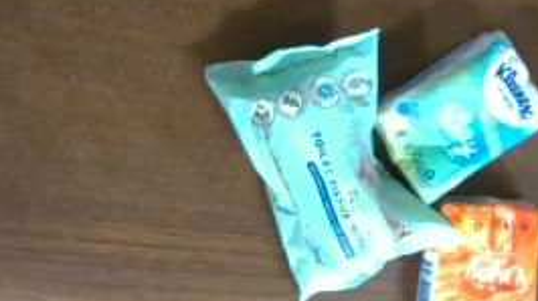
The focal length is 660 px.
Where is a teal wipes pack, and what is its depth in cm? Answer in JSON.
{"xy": [296, 95], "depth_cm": 29.3}
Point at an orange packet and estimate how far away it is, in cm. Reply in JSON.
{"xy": [476, 297], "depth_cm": 31.2}
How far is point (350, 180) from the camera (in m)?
0.293
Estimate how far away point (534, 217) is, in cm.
31.2
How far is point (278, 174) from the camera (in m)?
0.295
